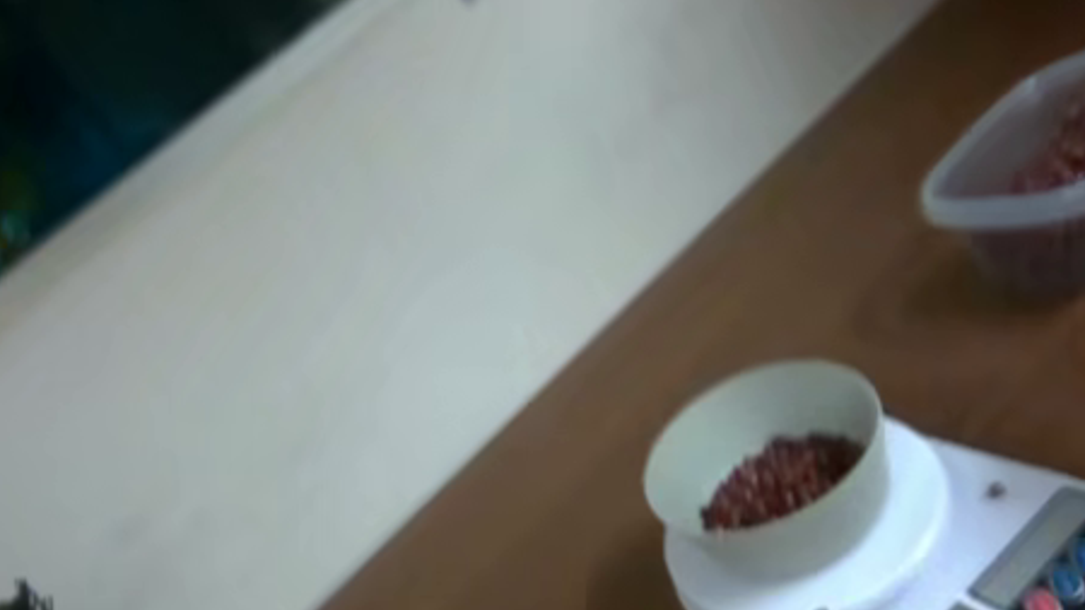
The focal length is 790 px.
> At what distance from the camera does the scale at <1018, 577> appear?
31.9 cm or so.
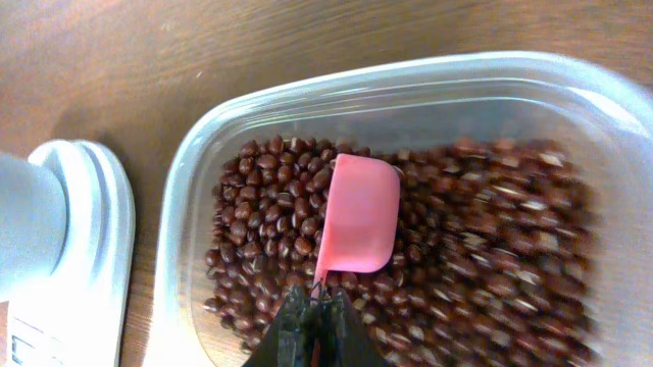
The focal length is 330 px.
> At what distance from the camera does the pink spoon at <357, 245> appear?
10.8 cm or so.
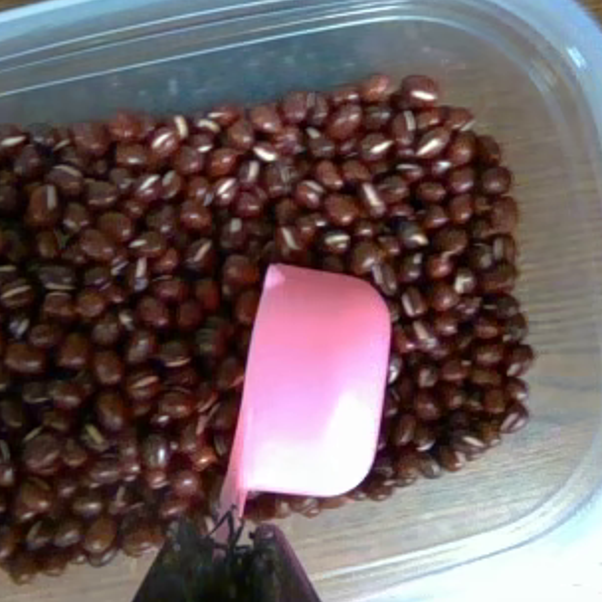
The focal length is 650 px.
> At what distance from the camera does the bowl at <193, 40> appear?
11.6 cm or so.
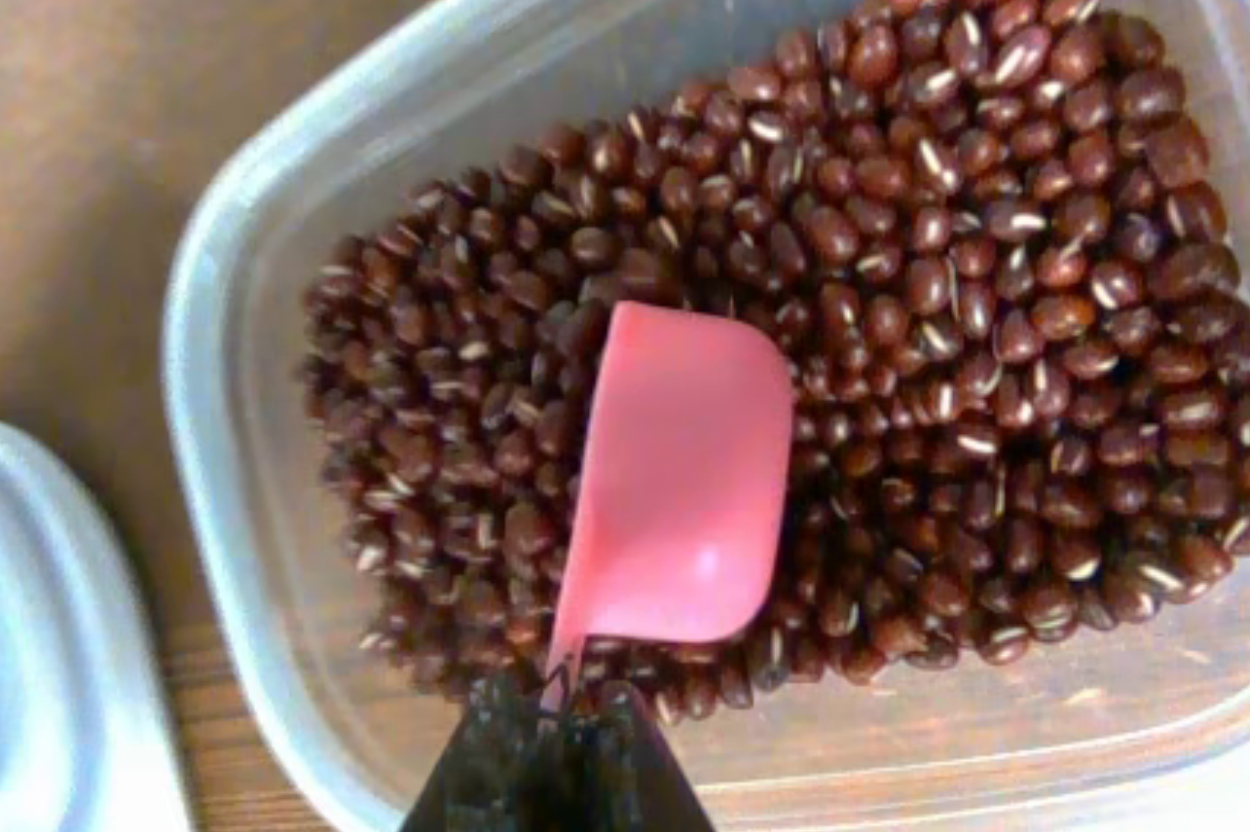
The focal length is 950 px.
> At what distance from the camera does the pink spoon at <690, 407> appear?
11.3 cm or so.
